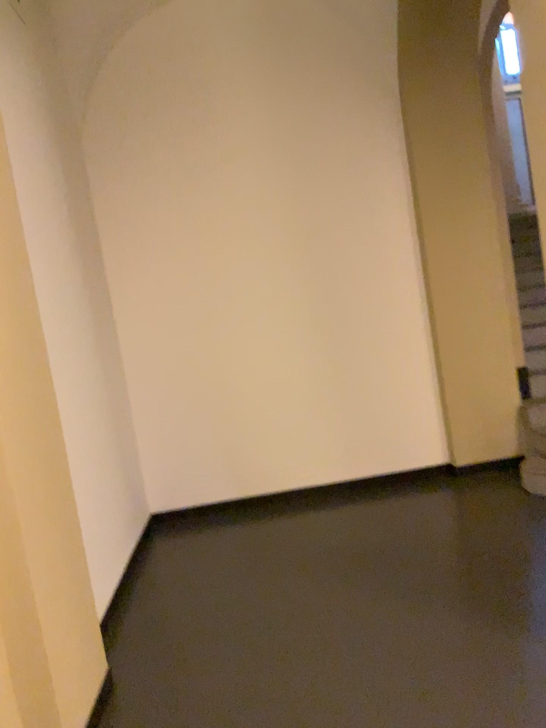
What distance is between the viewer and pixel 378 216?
448 cm

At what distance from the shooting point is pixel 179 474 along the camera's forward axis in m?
4.53

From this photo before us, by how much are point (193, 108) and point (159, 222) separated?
0.85 meters

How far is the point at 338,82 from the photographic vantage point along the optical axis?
173 inches

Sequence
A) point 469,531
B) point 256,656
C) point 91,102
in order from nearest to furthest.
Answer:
1. point 256,656
2. point 469,531
3. point 91,102

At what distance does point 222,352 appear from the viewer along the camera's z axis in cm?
450

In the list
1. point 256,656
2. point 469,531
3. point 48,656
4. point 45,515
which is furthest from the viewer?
point 469,531

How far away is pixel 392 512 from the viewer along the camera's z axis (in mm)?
4145

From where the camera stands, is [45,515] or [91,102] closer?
[45,515]

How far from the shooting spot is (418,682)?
228cm

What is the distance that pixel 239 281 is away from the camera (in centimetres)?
448

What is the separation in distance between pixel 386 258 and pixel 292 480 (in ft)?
5.90

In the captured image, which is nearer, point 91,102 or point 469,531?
point 469,531

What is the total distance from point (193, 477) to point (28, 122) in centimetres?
274

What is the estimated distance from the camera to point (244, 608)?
3098 millimetres

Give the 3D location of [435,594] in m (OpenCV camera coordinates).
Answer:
(0.79, 1.15, 2.93)

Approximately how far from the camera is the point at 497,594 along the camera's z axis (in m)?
2.85

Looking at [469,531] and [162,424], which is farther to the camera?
[162,424]

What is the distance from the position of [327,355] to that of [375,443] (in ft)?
2.50

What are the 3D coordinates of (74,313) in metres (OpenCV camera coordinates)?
(-1.07, -0.23, 3.30)

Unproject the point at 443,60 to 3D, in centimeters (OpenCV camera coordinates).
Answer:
(121, -208, 427)

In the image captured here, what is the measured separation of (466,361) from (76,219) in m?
2.84

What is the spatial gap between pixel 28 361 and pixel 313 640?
1711 millimetres
